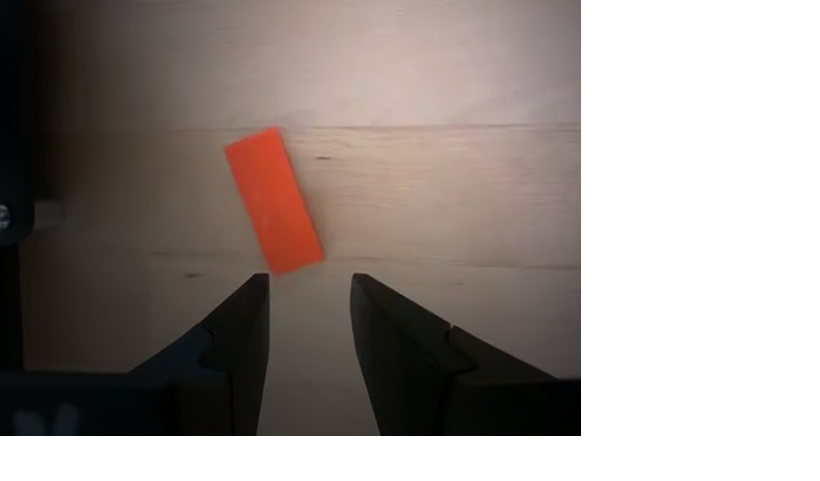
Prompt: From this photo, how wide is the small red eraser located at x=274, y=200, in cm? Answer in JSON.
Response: {"answer_cm": 2.1}

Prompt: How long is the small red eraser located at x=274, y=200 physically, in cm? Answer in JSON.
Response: {"answer_cm": 5.1}

